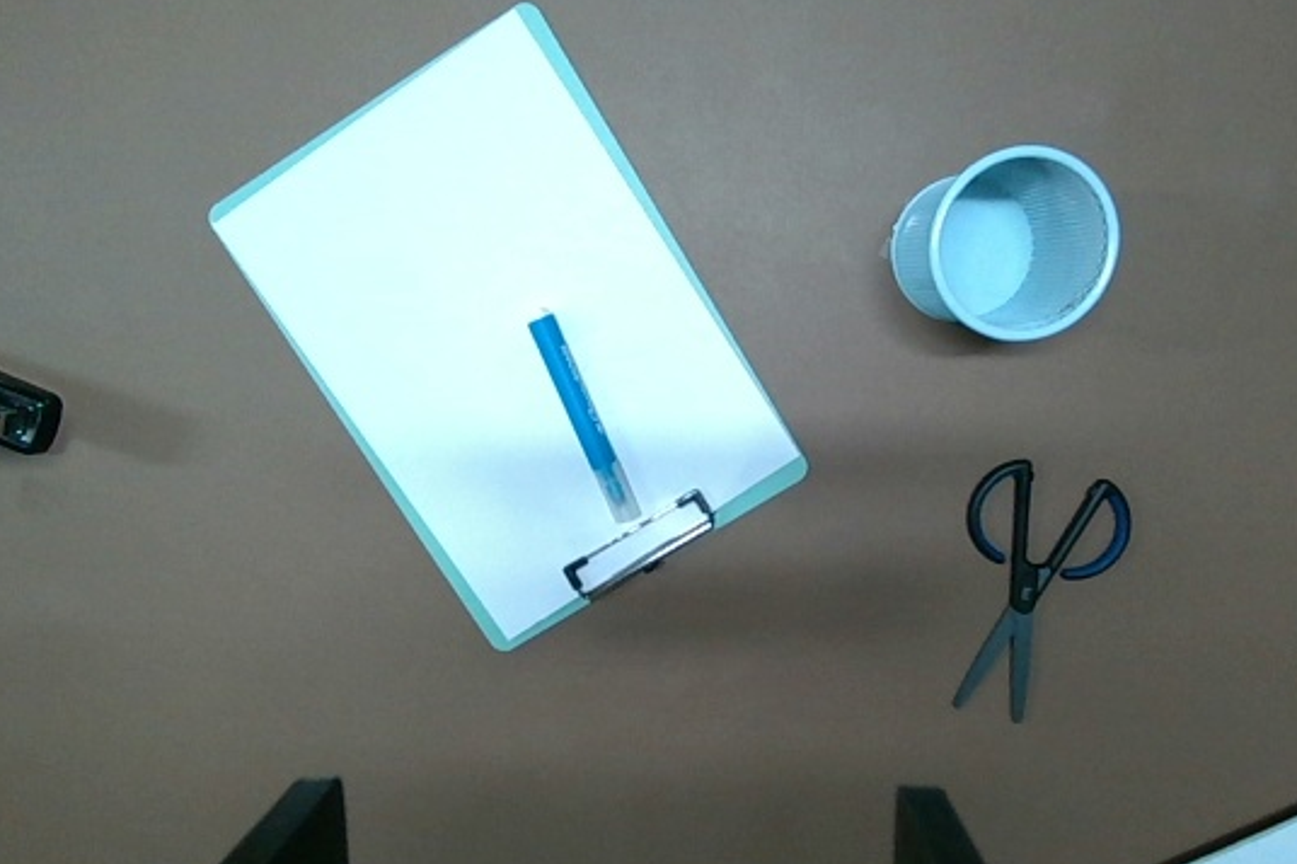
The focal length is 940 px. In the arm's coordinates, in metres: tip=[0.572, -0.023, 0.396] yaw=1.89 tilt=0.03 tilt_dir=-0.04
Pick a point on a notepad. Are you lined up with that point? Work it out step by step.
Notepad: pixel (473, 204)
Spot straight below the gripper: (673, 473)
Gap right in the image ~ -0.112 m
Gap up in the image ~ 0.156 m
Image right, in the arm's axes = (cos(yaw), sin(yaw)) = (cos(1.89), sin(1.89)) = (-0.314, 0.949)
Image up, in the arm's axes = (-sin(yaw), cos(yaw)) = (-0.949, -0.314)
Move = gap right * image right + gap up * image up = -0.112 * (-0.314, 0.949) + 0.156 * (-0.949, -0.314) = (-0.113, -0.155) m
New position = tip + move = (0.572, -0.023) + (-0.113, -0.155) = (0.459, -0.178) m
Length of the move = sqrt((-0.113)**2 + (-0.155)**2) = 0.192 m
Lined up (within 0.02 m)? 0.192 >= 0.02, so no
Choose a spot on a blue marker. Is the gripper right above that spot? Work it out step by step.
Blue marker: pixel (548, 332)
Spot straight below the gripper: (673, 473)
Gap right in the image ~ -0.069 m
Gap up in the image ~ 0.083 m
Image right, in the arm's axes = (cos(yaw), sin(yaw)) = (cos(1.89), sin(1.89)) = (-0.314, 0.949)
Image up, in the arm's axes = (-sin(yaw), cos(yaw)) = (-0.949, -0.314)
Move = gap right * image right + gap up * image up = -0.069 * (-0.314, 0.949) + 0.083 * (-0.949, -0.314) = (-0.057, -0.092) m
New position = tip + move = (0.572, -0.023) + (-0.057, -0.092) = (0.515, -0.115) m
Length of the move = sqrt((-0.057)**2 + (-0.092)**2) = 0.108 m
Lined up (within 0.02 m)? 0.108 >= 0.02, so no
